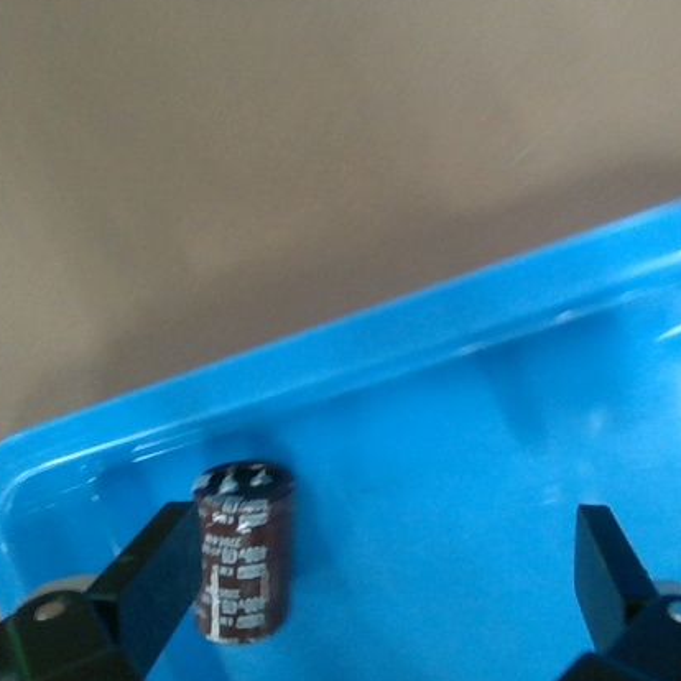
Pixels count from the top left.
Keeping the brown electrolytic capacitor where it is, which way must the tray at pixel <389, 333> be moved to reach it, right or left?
Left.
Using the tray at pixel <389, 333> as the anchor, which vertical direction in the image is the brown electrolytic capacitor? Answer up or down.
Down.
